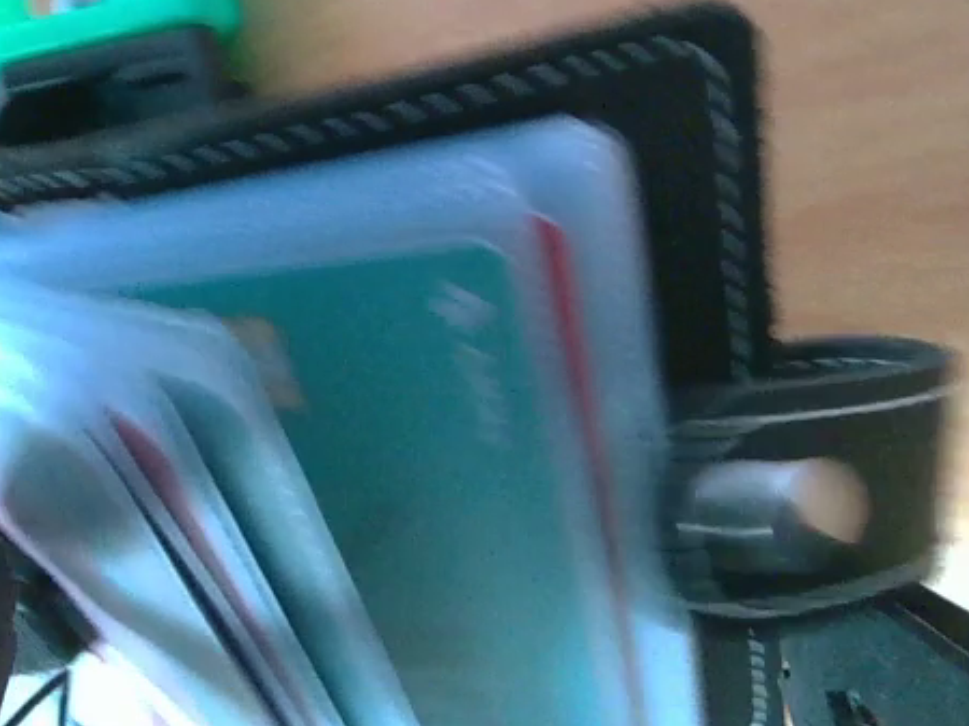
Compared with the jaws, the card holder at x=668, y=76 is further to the right in the image.
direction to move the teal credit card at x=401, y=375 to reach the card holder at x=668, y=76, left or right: right
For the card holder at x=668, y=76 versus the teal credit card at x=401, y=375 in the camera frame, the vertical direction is up.
